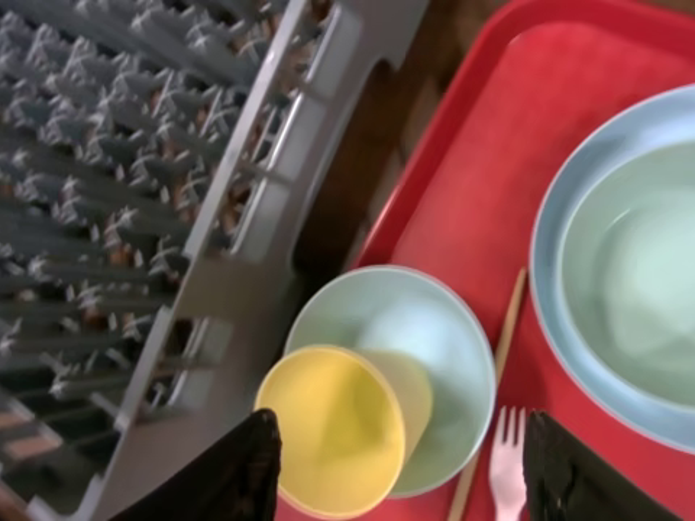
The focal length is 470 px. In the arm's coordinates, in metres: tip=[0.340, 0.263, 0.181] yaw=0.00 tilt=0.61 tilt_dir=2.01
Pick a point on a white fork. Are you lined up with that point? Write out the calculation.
White fork: pixel (507, 476)
Where the gripper would land, going straight down: (490, 360)
Offset right in the picture ≈ 0.006 m
Offset up in the picture ≈ -0.065 m
Picture right, in the arm's axes = (cos(yaw), sin(yaw)) = (cos(0.00), sin(0.00)) = (1.000, 0.000)
Picture up, in the arm's axes = (-sin(yaw), cos(yaw)) = (0.000, 1.000)
Move = offset right × picture right + offset up × picture up = 0.006 × (1.000, 0.000) + (-0.065) × (0.000, 1.000) = (0.006, -0.065) m
Target = tip + move = (0.340, 0.263) + (0.006, -0.065) = (0.346, 0.198) m
Distance to move = √(0.006² + (-0.065)²) = 0.065 m
Lined up (within 0.02 m)? 0.065 ≥ 0.02, so no
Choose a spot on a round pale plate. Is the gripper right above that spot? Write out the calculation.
Round pale plate: pixel (384, 308)
Where the gripper would land, going straight down: (490, 360)
Offset right in the picture ≈ -0.066 m
Offset up in the picture ≈ 0.028 m
Picture right, in the arm's axes = (cos(yaw), sin(yaw)) = (cos(0.00), sin(0.00)) = (1.000, 0.000)
Picture up, in the arm's axes = (-sin(yaw), cos(yaw)) = (0.000, 1.000)
Move = offset right × picture right + offset up × picture up = -0.066 × (1.000, 0.000) + 0.028 × (0.000, 1.000) = (-0.066, 0.028) m
Target = tip + move = (0.340, 0.263) + (-0.066, 0.028) = (0.274, 0.291) m
Distance to move = √((-0.066)² + 0.028²) = 0.072 m
Lined up (within 0.02 m)? 0.072 ≥ 0.02, so no
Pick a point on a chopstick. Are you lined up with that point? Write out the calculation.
Chopstick: pixel (461, 492)
Where the gripper would land, going straight down: (490, 360)
Offset right in the picture ≈ -0.021 m
Offset up in the picture ≈ -0.078 m
Picture right, in the arm's axes = (cos(yaw), sin(yaw)) = (cos(0.00), sin(0.00)) = (1.000, 0.000)
Picture up, in the arm's axes = (-sin(yaw), cos(yaw)) = (0.000, 1.000)
Move = offset right × picture right + offset up × picture up = -0.021 × (1.000, 0.000) + (-0.078) × (0.000, 1.000) = (-0.021, -0.078) m
Target = tip + move = (0.340, 0.263) + (-0.021, -0.078) = (0.319, 0.185) m
Distance to move = √((-0.021)² + (-0.078)²) = 0.081 m
Lined up (within 0.02 m)? 0.081 ≥ 0.02, so no
